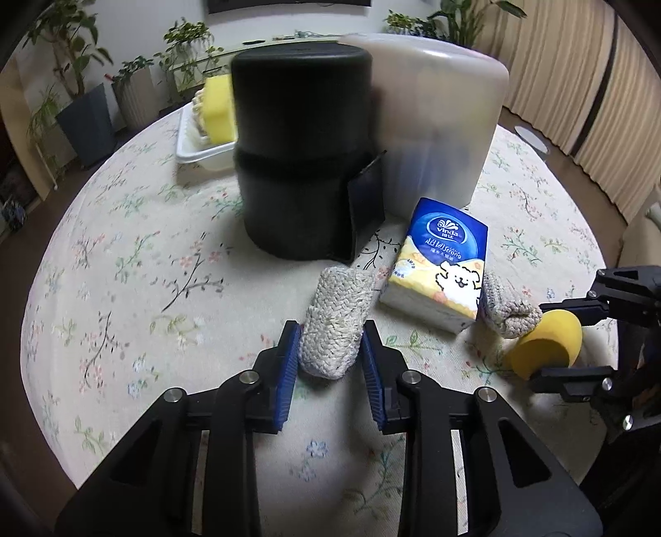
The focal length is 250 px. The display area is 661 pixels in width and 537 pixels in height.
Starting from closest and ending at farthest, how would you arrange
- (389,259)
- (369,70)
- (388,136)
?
1. (369,70)
2. (388,136)
3. (389,259)

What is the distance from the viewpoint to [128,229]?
0.167 meters

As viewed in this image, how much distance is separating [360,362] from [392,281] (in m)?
0.043

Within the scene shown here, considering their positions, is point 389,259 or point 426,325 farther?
point 389,259

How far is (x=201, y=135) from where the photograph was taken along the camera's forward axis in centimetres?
24.8

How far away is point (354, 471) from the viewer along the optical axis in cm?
8.9

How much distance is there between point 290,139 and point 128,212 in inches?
7.36

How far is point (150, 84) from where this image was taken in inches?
40.29

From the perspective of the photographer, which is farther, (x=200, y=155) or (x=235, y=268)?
(x=200, y=155)

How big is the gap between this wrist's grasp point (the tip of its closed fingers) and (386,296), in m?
0.036

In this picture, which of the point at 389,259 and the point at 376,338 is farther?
the point at 389,259

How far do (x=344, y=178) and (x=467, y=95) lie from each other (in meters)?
0.089

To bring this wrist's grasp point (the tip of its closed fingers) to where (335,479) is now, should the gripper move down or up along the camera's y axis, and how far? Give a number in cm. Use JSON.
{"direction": "down", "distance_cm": 6.5}

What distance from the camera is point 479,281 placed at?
0.122 metres

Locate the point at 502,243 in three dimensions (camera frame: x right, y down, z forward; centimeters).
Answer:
(14.0, -1.7, 17.1)

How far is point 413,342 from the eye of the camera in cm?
12.7

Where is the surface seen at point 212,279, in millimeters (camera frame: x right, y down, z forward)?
(-71, 10, 145)

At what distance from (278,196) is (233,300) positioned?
6.4 centimetres

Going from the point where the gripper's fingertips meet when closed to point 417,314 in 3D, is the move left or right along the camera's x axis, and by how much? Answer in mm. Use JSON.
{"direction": "right", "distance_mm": 49}

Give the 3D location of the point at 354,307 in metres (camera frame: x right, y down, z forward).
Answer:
(0.012, 0.019, 0.113)

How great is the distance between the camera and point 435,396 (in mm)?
66

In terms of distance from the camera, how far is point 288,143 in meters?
0.101

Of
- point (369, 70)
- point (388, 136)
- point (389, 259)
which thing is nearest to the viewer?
point (369, 70)

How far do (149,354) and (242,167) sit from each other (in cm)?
11.8

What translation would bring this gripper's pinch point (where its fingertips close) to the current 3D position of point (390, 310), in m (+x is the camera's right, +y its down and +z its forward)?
(0.035, -0.009, 0.007)

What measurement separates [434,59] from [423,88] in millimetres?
18

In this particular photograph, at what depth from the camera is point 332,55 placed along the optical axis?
0.248ft
